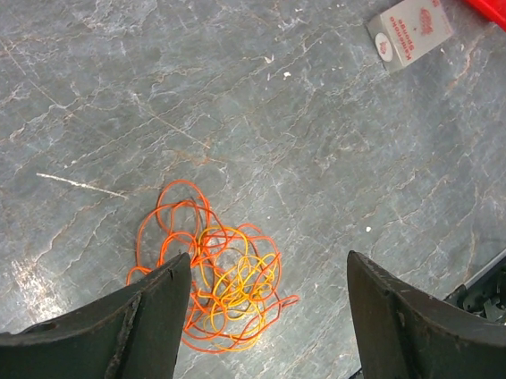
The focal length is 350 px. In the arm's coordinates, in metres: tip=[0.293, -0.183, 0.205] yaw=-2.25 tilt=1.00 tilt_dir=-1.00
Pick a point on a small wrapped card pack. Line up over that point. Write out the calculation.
Small wrapped card pack: pixel (410, 30)
Spot straight below the gripper: (177, 247)
Error right in the picture ≈ 0.272 m
Error up in the picture ≈ 0.258 m
Picture right, in the arm's axes = (cos(yaw), sin(yaw)) = (cos(-2.25), sin(-2.25)) = (-0.628, -0.778)
Picture up, in the arm's axes = (-sin(yaw), cos(yaw)) = (0.778, -0.628)
Move = error right × picture right + error up × picture up = 0.272 × (-0.628, -0.778) + 0.258 × (0.778, -0.628) = (0.030, -0.374) m
Goal = tip + move = (0.293, -0.183) + (0.030, -0.374) = (0.323, -0.557) m
Distance to move = √(0.030² + (-0.374)²) = 0.375 m
Lined up to begin with (within 0.02 m)? 0.375 ≥ 0.02, so no
